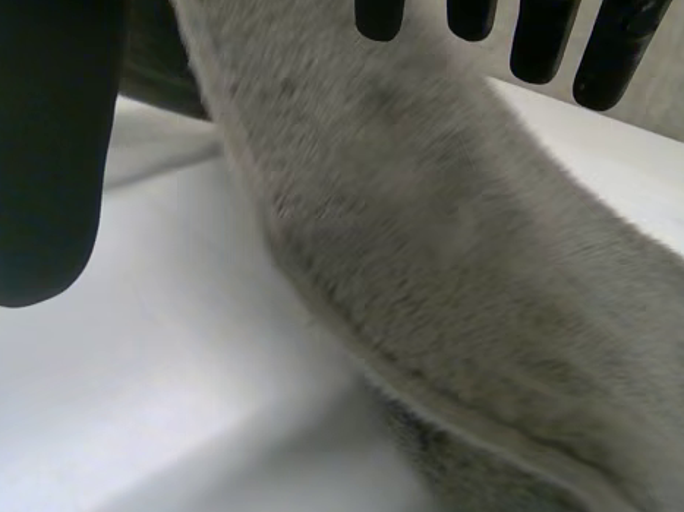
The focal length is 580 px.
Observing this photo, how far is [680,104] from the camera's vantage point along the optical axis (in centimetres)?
59.7

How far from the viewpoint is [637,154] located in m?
0.558

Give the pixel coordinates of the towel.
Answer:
(482, 300)

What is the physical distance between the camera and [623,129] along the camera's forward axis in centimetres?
61.9

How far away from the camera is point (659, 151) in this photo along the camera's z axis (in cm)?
57.4

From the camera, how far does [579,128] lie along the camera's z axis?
60.1 cm

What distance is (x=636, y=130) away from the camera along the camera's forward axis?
61.9cm
